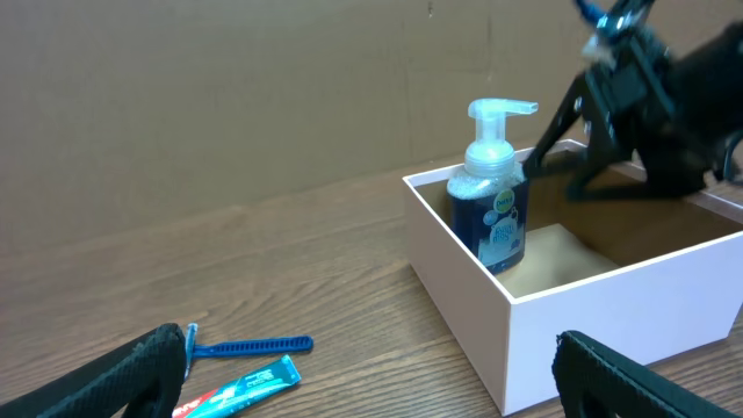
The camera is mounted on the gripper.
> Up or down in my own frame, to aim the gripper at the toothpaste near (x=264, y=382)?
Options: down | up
down
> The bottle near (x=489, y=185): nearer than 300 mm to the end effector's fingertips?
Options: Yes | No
Yes
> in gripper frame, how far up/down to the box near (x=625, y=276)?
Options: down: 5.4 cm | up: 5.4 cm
down: 5.4 cm
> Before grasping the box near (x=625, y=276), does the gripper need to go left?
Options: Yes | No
No
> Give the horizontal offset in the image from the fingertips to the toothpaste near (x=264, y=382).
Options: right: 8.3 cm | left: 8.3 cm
left: 8.3 cm
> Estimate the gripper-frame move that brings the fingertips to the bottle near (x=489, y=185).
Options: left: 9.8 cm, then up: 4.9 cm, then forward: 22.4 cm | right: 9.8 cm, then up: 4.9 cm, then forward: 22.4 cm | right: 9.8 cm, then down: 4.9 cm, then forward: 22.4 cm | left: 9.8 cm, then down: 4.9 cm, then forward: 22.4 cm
right: 9.8 cm, then down: 4.9 cm, then forward: 22.4 cm
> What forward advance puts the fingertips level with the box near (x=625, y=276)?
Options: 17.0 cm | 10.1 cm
10.1 cm
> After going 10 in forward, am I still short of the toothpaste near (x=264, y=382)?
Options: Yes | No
No
